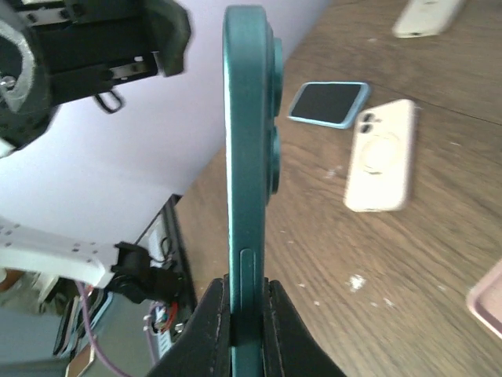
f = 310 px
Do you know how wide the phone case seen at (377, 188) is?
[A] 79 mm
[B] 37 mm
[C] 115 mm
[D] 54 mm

[A] 79 mm

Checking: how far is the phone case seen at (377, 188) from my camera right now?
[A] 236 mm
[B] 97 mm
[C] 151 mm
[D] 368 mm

[D] 368 mm

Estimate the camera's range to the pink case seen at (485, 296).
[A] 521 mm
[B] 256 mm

[B] 256 mm

